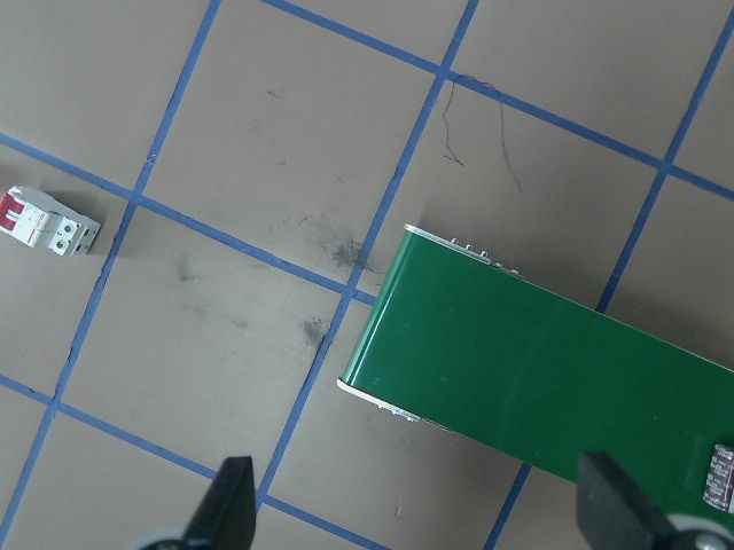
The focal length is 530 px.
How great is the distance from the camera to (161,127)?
1.794ft

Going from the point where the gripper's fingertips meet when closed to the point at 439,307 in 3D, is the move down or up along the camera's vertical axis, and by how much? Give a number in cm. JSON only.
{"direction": "up", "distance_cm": 2.8}

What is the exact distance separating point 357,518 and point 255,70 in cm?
47.7

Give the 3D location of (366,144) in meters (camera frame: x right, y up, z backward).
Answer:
(-0.006, 0.131, -0.539)

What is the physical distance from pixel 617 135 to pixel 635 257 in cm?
12.3

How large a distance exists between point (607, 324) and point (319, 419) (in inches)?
11.69

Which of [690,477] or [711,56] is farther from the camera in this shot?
[711,56]

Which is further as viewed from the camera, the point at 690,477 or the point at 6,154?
the point at 6,154

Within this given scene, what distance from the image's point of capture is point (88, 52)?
54.6cm

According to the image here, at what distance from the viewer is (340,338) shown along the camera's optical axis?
0.549m

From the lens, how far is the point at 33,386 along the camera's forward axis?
0.566m

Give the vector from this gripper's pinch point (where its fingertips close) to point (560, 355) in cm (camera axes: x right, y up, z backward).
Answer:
(15.6, -1.4, -31.2)

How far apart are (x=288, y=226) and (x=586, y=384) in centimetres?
32.3

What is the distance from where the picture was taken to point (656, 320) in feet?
1.760

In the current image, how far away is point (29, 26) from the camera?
547 mm

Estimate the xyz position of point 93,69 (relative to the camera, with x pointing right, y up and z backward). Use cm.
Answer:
(-28.8, 21.2, -54.7)

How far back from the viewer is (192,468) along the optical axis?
1.848 feet

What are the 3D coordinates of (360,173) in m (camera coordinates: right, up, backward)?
(-0.012, 0.103, -0.541)

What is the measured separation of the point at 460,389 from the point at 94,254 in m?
0.398

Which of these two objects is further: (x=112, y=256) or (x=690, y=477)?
(x=112, y=256)

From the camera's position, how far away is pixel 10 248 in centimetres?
55.9

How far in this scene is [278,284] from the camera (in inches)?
21.64

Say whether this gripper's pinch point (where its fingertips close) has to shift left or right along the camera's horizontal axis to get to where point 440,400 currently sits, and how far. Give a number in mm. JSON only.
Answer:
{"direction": "right", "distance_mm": 50}

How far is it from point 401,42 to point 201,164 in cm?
23.9

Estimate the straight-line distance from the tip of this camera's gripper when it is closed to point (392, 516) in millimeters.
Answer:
442
